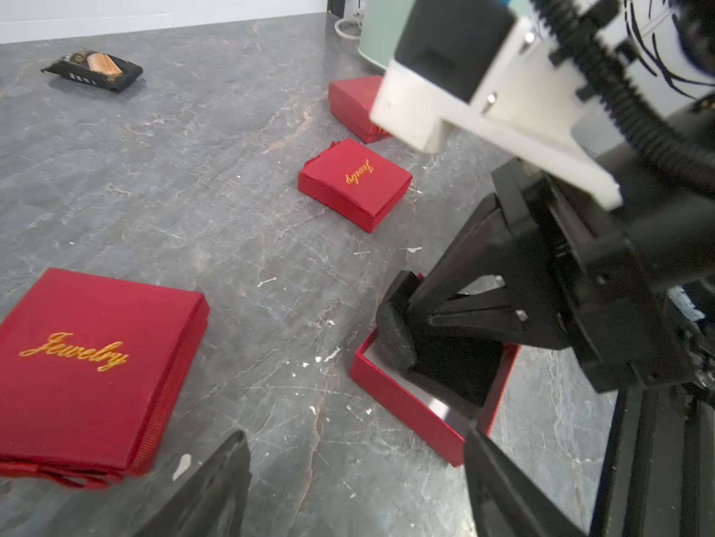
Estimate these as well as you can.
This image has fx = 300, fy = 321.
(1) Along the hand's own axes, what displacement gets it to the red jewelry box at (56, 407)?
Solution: Left by 13.1 cm / down by 2.1 cm / forward by 3.0 cm.
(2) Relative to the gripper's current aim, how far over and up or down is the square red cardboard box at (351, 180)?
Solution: Left by 0.4 cm / up by 3.0 cm.
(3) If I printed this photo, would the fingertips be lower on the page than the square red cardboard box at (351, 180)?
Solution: Yes.
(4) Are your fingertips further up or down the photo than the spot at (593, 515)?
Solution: Up.
